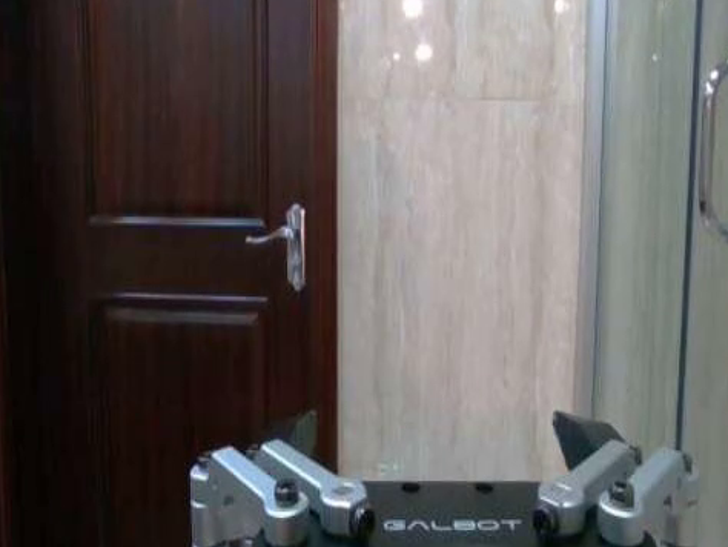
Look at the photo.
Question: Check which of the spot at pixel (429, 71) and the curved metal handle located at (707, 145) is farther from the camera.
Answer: spot at pixel (429, 71)

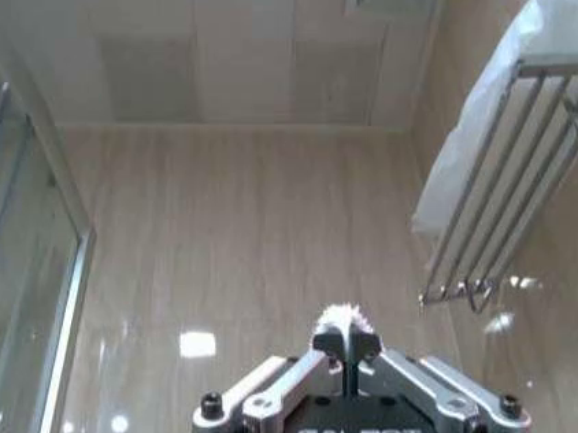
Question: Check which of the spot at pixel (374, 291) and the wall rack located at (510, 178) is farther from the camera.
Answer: spot at pixel (374, 291)

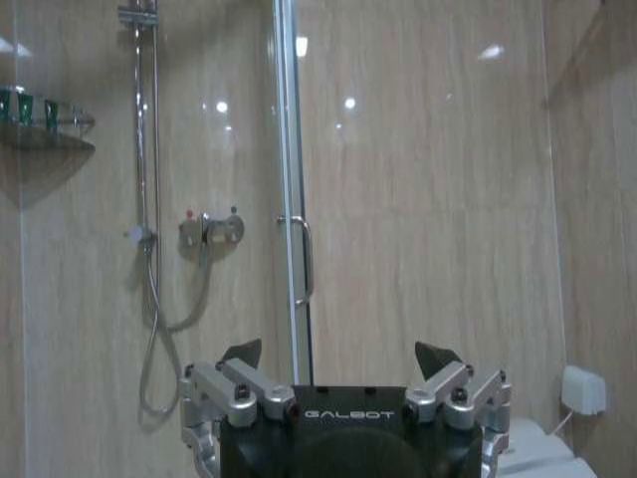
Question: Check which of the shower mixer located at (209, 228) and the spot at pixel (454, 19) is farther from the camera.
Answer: spot at pixel (454, 19)

